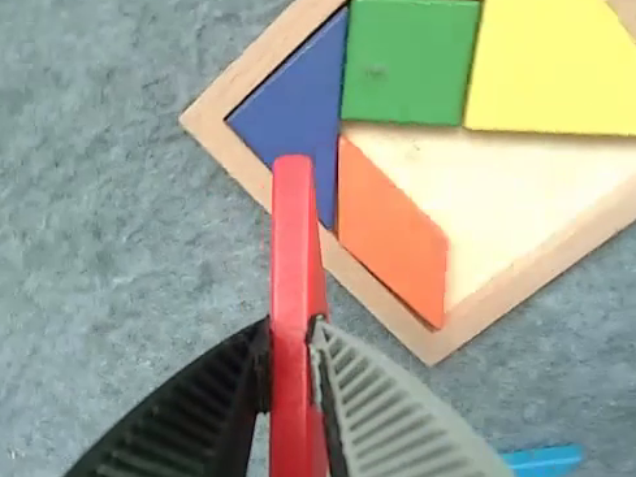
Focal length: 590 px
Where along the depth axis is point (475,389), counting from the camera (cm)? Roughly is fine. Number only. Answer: 22
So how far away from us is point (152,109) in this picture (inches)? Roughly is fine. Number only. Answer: 7
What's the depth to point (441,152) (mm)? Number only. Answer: 185
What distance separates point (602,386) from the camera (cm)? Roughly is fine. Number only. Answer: 22
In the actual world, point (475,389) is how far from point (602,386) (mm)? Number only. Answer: 46
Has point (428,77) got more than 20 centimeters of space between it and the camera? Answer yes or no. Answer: no
